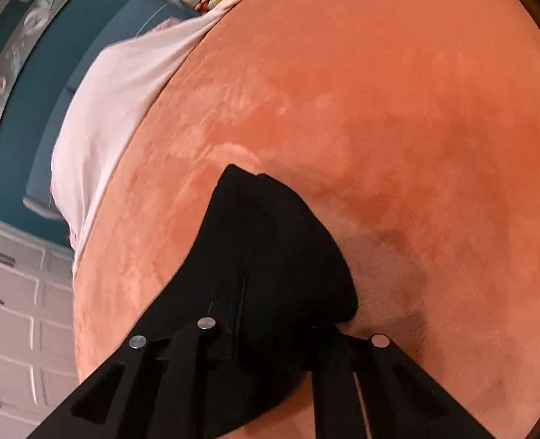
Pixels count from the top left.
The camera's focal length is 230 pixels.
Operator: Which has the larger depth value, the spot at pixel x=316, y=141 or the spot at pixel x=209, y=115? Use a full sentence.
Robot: Depth comparison of the spot at pixel x=316, y=141 and the spot at pixel x=209, y=115: the farther is the spot at pixel x=209, y=115.
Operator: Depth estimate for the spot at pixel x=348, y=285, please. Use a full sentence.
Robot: Along the camera's viewing axis, the spot at pixel x=348, y=285 is 9.9 centimeters out.
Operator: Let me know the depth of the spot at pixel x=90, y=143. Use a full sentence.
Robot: The estimated depth of the spot at pixel x=90, y=143 from the camera is 68.7 centimeters.
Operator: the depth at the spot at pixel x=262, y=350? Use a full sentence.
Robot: The spot at pixel x=262, y=350 appears at a camera distance of 9.5 centimeters.
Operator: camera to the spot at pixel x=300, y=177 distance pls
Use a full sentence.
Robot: In camera coordinates, the spot at pixel x=300, y=177 has a depth of 14.2 centimeters.
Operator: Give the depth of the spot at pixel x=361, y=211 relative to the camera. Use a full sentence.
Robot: The spot at pixel x=361, y=211 appears at a camera distance of 11.0 centimeters.
